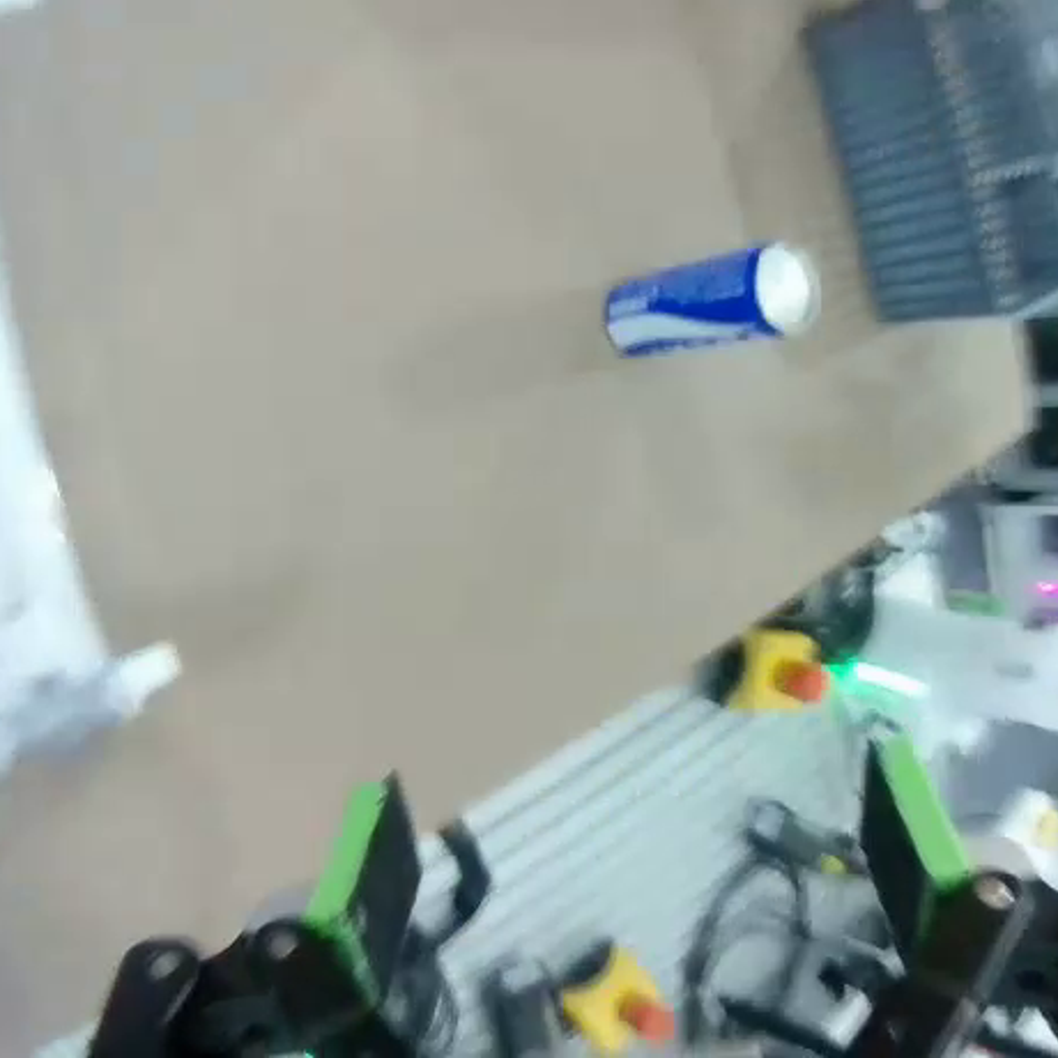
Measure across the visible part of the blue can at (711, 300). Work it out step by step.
Actual size ≈ 4.8 cm
Edge pixels: (706, 260), (718, 344)
Apparent size = sqrt((718 - 706)^2 + (344 - 260)^2) = 85 px
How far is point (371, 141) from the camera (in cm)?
41.2
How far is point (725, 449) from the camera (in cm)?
59.1
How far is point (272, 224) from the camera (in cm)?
38.4
